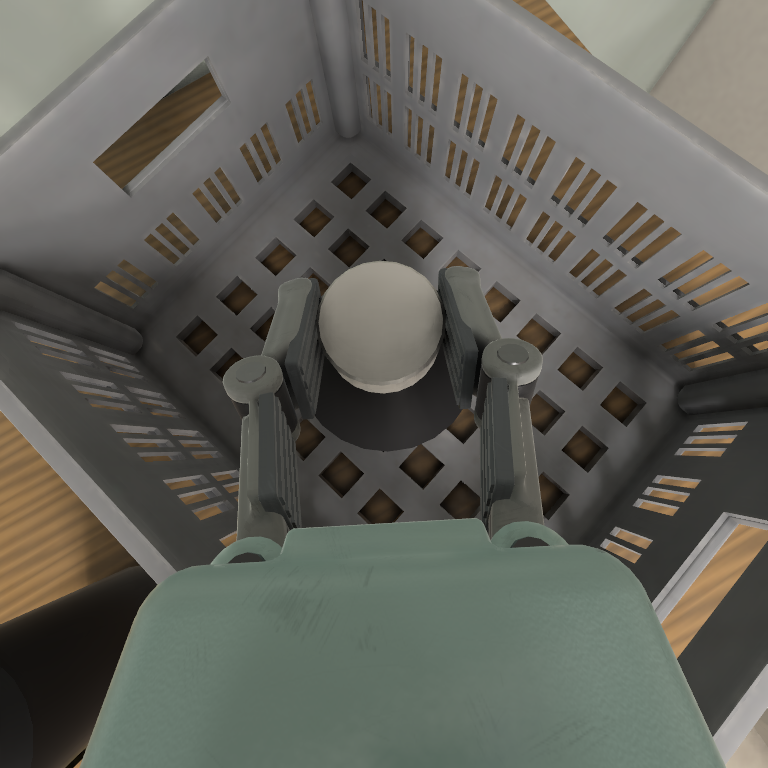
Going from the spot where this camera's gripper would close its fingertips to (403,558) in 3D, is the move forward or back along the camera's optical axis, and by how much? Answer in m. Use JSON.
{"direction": "back", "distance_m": 0.078}

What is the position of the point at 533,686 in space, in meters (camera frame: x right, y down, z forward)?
(0.016, 0.033, 0.044)

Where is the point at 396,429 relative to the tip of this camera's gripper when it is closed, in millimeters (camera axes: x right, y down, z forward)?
(6, 39, 34)

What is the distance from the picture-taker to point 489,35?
20.4 cm

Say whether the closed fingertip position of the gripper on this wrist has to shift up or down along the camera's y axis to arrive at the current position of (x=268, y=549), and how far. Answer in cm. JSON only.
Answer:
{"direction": "down", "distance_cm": 4.9}

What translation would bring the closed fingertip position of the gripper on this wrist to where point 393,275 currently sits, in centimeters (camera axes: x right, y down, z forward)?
(0.4, -1.6, -0.5)

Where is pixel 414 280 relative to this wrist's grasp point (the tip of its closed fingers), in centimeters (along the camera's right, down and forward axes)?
(1.1, -1.4, -0.5)

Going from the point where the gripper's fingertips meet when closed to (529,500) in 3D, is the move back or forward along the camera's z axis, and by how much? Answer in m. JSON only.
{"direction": "back", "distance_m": 0.054}

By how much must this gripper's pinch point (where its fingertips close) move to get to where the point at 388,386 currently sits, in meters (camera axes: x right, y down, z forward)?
(0.002, 0.021, -0.006)

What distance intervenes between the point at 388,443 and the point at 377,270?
7.7 cm

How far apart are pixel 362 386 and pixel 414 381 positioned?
0.018 m

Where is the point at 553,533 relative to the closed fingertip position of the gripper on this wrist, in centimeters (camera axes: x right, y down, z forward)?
(3.0, 4.6, -6.6)

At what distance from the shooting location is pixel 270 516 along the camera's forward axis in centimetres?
8.2

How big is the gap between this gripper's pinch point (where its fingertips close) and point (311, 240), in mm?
245

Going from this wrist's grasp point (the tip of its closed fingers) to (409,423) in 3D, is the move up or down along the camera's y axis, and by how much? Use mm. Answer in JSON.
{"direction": "down", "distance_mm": 36}

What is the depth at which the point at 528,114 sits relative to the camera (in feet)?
0.733

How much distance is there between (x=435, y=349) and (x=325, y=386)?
0.060 meters

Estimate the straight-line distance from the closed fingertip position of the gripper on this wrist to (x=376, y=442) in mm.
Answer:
61

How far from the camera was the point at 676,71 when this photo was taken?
0.915 m

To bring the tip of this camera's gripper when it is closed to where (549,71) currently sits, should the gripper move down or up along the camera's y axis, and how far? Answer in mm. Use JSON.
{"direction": "up", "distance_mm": 134}
